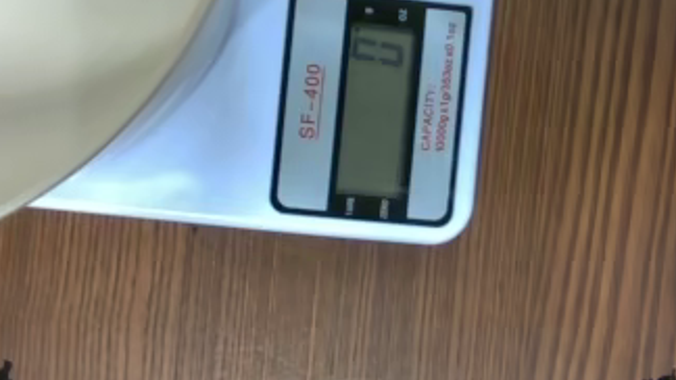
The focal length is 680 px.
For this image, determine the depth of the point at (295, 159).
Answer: 20.2 centimeters
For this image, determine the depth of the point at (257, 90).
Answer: 20.0 centimeters
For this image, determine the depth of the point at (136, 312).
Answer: 22.6 centimeters
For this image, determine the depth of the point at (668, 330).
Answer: 21.9 centimeters
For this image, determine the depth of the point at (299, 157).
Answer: 20.2 centimeters
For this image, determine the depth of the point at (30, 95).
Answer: 18.8 centimeters
